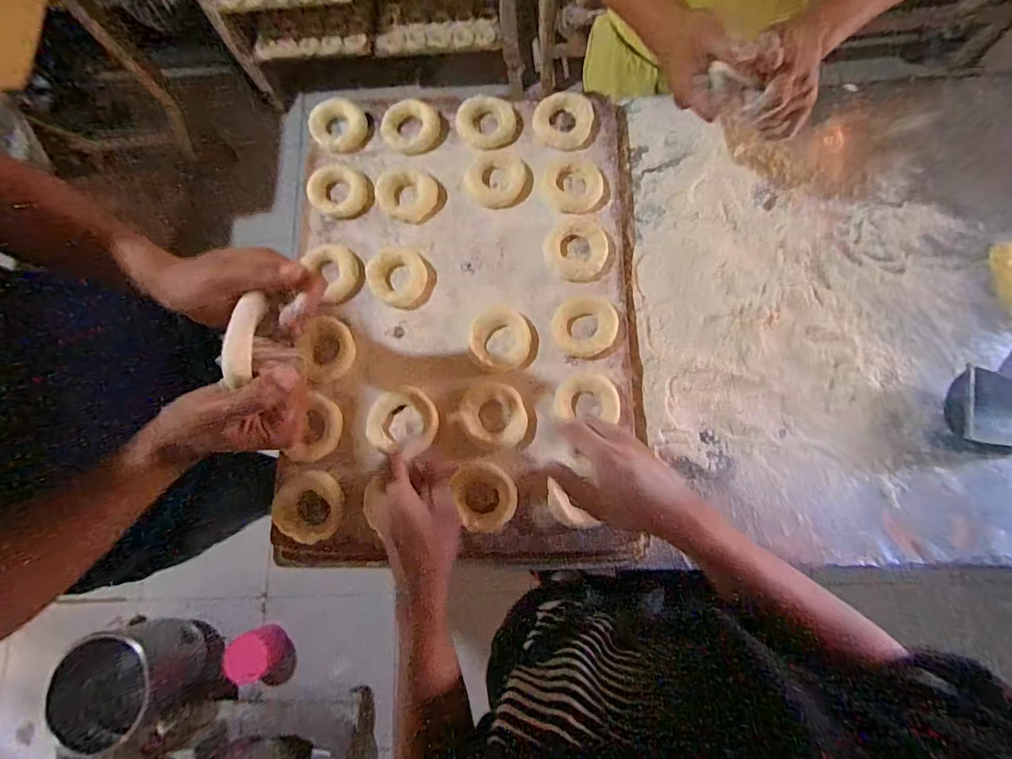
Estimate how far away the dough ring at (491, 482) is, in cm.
53.2
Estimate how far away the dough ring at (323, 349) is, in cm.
57.1
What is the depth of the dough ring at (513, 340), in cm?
56.9
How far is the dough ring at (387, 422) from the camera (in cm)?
54.9
